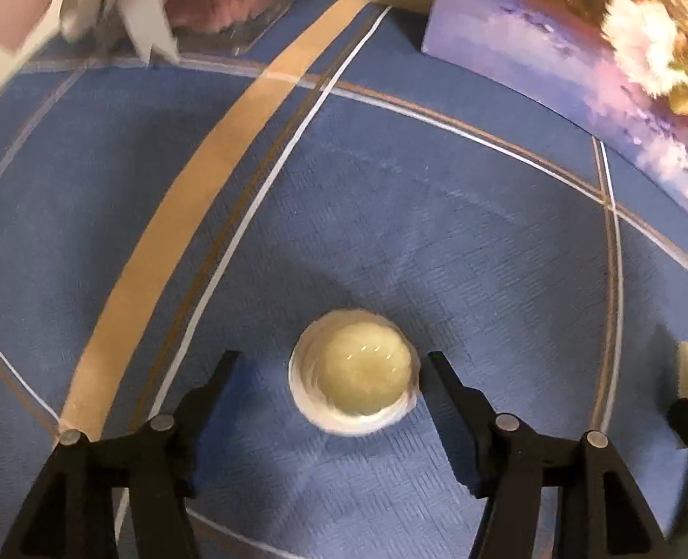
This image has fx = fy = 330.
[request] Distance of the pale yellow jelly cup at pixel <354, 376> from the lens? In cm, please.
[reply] about 9.6 cm
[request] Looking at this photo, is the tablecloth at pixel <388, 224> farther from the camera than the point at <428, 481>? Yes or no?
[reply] yes
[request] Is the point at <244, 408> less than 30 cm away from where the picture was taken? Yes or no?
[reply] yes
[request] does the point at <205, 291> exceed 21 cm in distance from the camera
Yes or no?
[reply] no
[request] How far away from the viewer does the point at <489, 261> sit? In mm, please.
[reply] about 142 mm
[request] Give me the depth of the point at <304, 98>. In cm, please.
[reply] about 16.8 cm
